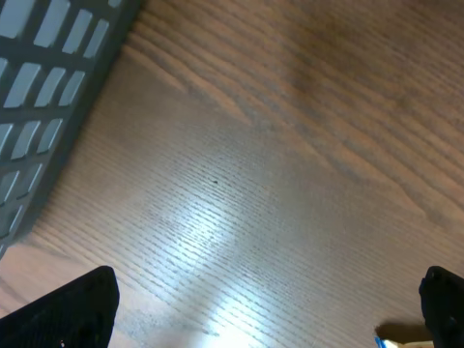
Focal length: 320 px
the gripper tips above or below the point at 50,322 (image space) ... above
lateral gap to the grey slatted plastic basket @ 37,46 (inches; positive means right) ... -4.4
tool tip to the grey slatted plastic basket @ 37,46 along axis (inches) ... 3.7
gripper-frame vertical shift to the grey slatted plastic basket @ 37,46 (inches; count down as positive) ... -2.4
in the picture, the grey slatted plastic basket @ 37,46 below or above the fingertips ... above
